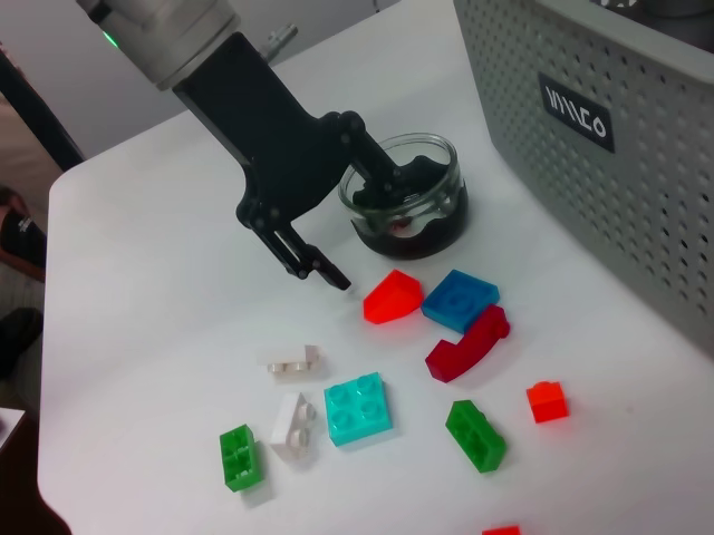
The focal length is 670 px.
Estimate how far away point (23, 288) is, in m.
2.123
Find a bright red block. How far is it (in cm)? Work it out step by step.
Location: (547, 398)
Opposite edges: (543, 383), (552, 419)
Apparent size = sqrt((552 - 543)**2 + (419 - 383)**2) = 37 px
Physical size ~ 1.8 cm
Distance = focal length * physical size / apparent size = 670 * 1.8 / 37 = 32.6 cm
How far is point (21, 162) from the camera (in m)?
1.295
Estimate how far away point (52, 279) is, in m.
0.563
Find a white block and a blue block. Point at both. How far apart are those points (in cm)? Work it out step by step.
White block: pixel (291, 431), depth ~ 35.1 cm
Blue block: pixel (457, 301), depth ~ 37.7 cm
Difference across the image ~ 11.2 cm
Depth difference = 37.7 - 35.1 = 2.6 cm
Total distance = sqrt(difference across the image**2 + depth difference**2) = sqrt(11.2**2 + 2.6**2) = 11.5 cm
